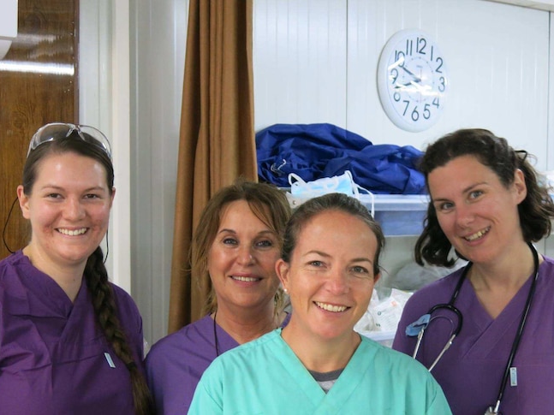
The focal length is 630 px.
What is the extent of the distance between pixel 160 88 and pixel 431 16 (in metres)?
1.60

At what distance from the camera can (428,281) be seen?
3137 millimetres

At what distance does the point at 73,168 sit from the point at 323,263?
596mm

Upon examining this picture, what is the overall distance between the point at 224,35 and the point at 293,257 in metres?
1.35

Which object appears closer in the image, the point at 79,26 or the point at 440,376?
the point at 440,376

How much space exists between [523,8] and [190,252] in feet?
8.45

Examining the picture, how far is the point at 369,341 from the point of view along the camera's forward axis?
1254 millimetres

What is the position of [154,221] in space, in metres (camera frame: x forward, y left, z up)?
(2.67, 0.52, -0.06)

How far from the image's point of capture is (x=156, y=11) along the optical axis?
2667 millimetres

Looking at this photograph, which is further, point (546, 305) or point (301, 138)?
point (301, 138)

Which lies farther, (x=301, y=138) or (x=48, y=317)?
(x=301, y=138)

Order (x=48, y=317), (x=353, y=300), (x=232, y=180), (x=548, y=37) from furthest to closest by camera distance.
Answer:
(x=548, y=37), (x=232, y=180), (x=48, y=317), (x=353, y=300)

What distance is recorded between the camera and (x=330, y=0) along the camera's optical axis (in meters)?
3.10

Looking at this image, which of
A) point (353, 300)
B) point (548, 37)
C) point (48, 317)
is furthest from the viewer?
point (548, 37)

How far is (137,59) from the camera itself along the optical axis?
104 inches

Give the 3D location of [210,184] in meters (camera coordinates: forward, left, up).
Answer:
(2.41, 0.26, 0.09)

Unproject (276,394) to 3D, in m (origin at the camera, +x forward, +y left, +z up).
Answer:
(1.17, 0.00, -0.35)

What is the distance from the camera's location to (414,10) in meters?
3.34

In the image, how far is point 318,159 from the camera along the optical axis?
2781 millimetres

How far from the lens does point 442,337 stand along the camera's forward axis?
1531 millimetres

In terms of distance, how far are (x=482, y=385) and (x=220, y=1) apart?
64.7 inches

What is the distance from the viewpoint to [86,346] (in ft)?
4.65

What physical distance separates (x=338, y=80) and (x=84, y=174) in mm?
1992
